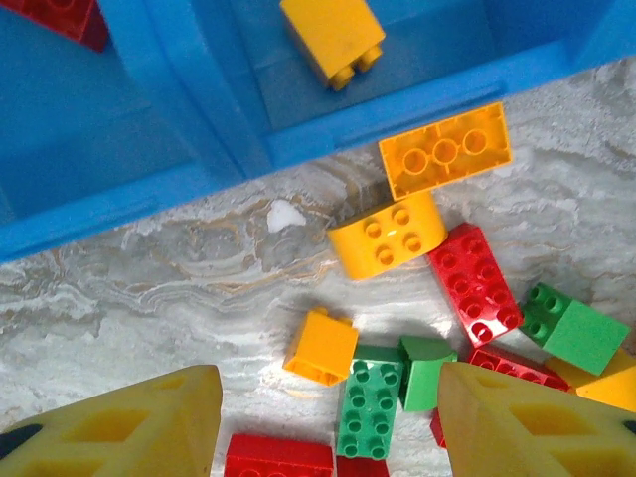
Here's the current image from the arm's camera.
Operator: Splitting the picture with one vertical line so the yellow brick at (x=319, y=357) and the green brick at (x=570, y=330) land on different sides, which side gets the green brick at (x=570, y=330): right or left?
Robot: right
Operator: In the image, which direction should the yellow brick at (x=319, y=357) be nudged to increase its distance from the orange-yellow brick at (x=451, y=149), left or right?
Robot: left
Operator: If the image is rotated 180 degrees, which side of the green brick at (x=570, y=330) does the orange-yellow brick at (x=451, y=149) end up on: right or left?
Robot: right
Operator: After mirroring the image left-to-right, which would appear higher, the yellow brick at (x=319, y=357) or the orange-yellow brick at (x=451, y=149)?
Robot: the orange-yellow brick
